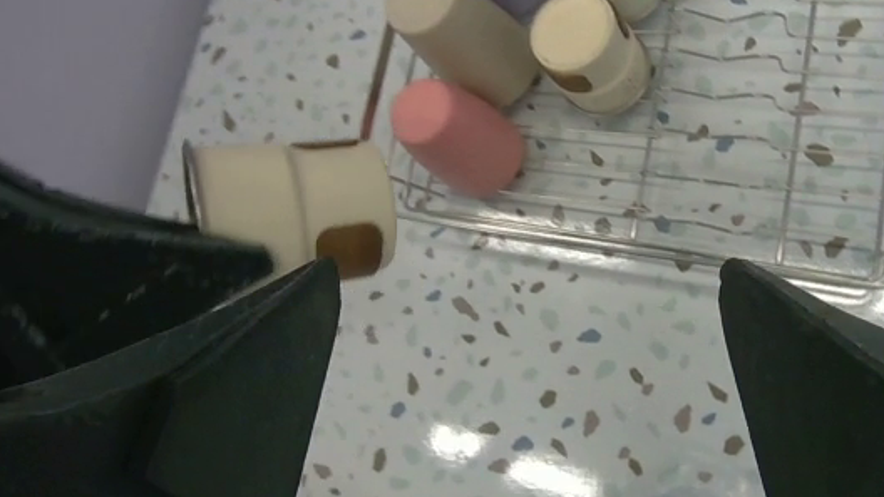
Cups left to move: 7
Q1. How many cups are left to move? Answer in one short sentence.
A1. There are 7 cups left to move.

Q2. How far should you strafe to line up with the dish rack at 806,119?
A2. Approximately 212 millimetres right.

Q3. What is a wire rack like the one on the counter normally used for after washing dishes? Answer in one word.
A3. Drying

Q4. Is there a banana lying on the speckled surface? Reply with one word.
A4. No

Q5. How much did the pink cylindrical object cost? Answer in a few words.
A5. Can't tell from the photo

